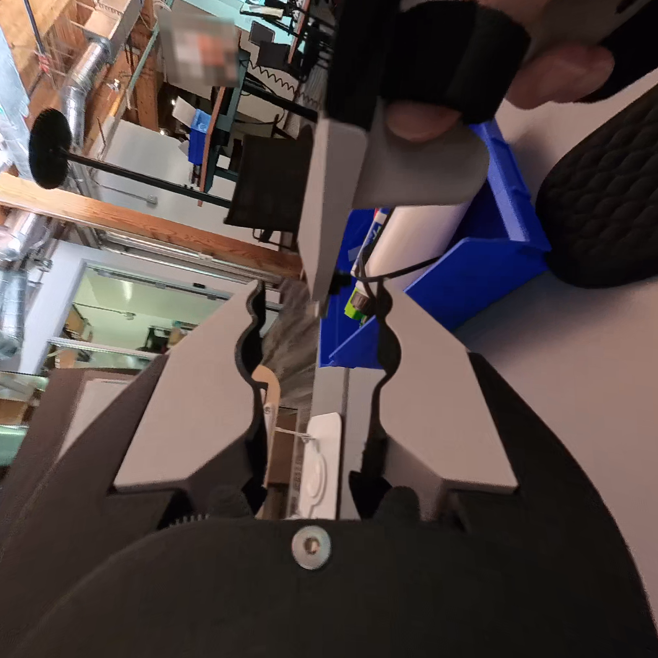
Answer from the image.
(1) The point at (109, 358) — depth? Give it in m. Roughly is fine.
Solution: about 3.95 m
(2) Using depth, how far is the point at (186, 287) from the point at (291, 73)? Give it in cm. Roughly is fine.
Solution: about 293 cm
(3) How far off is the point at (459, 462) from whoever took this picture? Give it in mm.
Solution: about 67 mm
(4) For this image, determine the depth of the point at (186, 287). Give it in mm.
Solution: about 4239 mm
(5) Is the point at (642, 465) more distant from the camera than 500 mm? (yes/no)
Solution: no
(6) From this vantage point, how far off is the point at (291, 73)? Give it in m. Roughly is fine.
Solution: about 3.93 m
